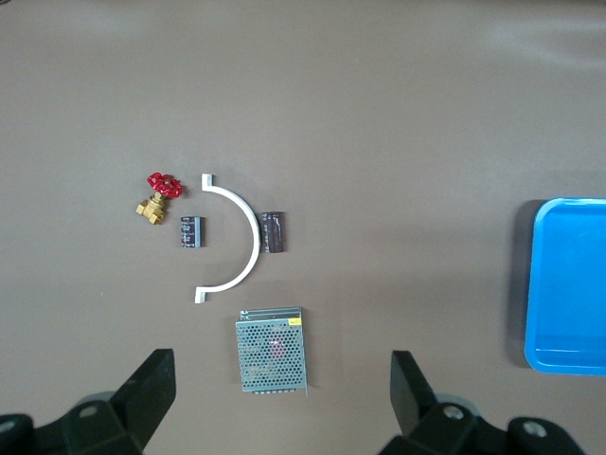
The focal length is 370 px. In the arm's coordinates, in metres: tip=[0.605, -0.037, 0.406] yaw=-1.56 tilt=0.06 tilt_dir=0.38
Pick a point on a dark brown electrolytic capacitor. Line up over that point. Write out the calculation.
Dark brown electrolytic capacitor: pixel (272, 218)
Spot straight below the gripper: (305, 262)
Gap right in the image ≈ -0.049 m
Gap up in the image ≈ 0.070 m
Image right, in the arm's axes = (cos(yaw), sin(yaw)) = (cos(-1.56), sin(-1.56)) = (0.011, -1.000)
Image up, in the arm's axes = (-sin(yaw), cos(yaw)) = (1.000, 0.011)
Move = gap right × image right + gap up × image up = -0.049 × (0.011, -1.000) + 0.070 × (1.000, 0.011) = (0.069, 0.050) m
Goal = tip + move = (0.605, -0.037) + (0.069, 0.050) = (0.674, 0.013) m
Distance to move = √(0.069² + 0.050²) = 0.085 m
Lined up before moving (within 0.02 m)? 0.085 ≥ 0.02, so no
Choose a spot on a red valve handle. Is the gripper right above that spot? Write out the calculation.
Red valve handle: pixel (167, 185)
Spot straight below the gripper: (305, 262)
Gap right in the image ≈ -0.199 m
Gap up in the image ≈ 0.121 m
Image right, in the arm's axes = (cos(yaw), sin(yaw)) = (cos(-1.56), sin(-1.56)) = (0.011, -1.000)
Image up, in the arm's axes = (-sin(yaw), cos(yaw)) = (1.000, 0.011)
Move = gap right × image right + gap up × image up = -0.199 × (0.011, -1.000) + 0.121 × (1.000, 0.011) = (0.119, 0.200) m
Goal = tip + move = (0.605, -0.037) + (0.119, 0.200) = (0.724, 0.163) m
Distance to move = √(0.119² + 0.200²) = 0.233 m
Lined up (within 0.02 m)? 0.233 ≥ 0.02, so no
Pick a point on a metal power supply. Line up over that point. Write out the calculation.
Metal power supply: pixel (270, 334)
Spot straight below the gripper: (305, 262)
Gap right in the image ≈ -0.054 m
Gap up in the image ≈ -0.102 m
Image right, in the arm's axes = (cos(yaw), sin(yaw)) = (cos(-1.56), sin(-1.56)) = (0.011, -1.000)
Image up, in the arm's axes = (-sin(yaw), cos(yaw)) = (1.000, 0.011)
Move = gap right × image right + gap up × image up = -0.054 × (0.011, -1.000) + (-0.102) × (1.000, 0.011) = (-0.103, 0.053) m
Goal = tip + move = (0.605, -0.037) + (-0.103, 0.053) = (0.502, 0.016) m
Distance to move = √((-0.103)² + 0.053²) = 0.116 m
Lined up before moving (within 0.02 m)? 0.116 ≥ 0.02, so no
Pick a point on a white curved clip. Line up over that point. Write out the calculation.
White curved clip: pixel (206, 177)
Spot straight below the gripper: (305, 262)
Gap right in the image ≈ -0.146 m
Gap up in the image ≈ 0.134 m
Image right, in the arm's axes = (cos(yaw), sin(yaw)) = (cos(-1.56), sin(-1.56)) = (0.011, -1.000)
Image up, in the arm's axes = (-sin(yaw), cos(yaw)) = (1.000, 0.011)
Move = gap right × image right + gap up × image up = -0.146 × (0.011, -1.000) + 0.134 × (1.000, 0.011) = (0.132, 0.147) m
Goal = tip + move = (0.605, -0.037) + (0.132, 0.147) = (0.737, 0.110) m
Distance to move = √(0.132² + 0.147²) = 0.198 m
Lined up before moving (within 0.02 m)? 0.198 ≥ 0.02, so no
